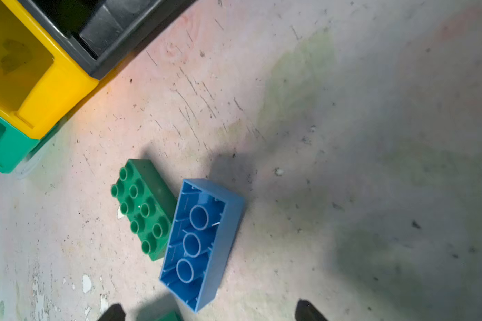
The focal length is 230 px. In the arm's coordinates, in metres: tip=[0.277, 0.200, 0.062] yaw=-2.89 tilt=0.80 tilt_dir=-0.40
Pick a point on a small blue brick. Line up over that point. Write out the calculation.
Small blue brick: at (209, 208)
Spot straight below the gripper: (259, 275)
Offset right in the image ~ -0.018 m
Offset up in the image ~ 0.037 m
Image right, in the arm's axes = (cos(yaw), sin(yaw)) = (cos(-2.89), sin(-2.89)) = (-0.969, -0.249)
Image up, in the arm's axes = (-sin(yaw), cos(yaw)) = (0.249, -0.969)
Move = offset right * image right + offset up * image up = -0.018 * (-0.969, -0.249) + 0.037 * (0.249, -0.969) = (0.027, -0.031) m
New position = tip + move = (0.277, 0.200) + (0.027, -0.031) = (0.304, 0.169) m
Length of the move = sqrt(0.027**2 + (-0.031)**2) = 0.041 m
Lined up to begin with (within 0.02 m)? 0.041 >= 0.02, so no
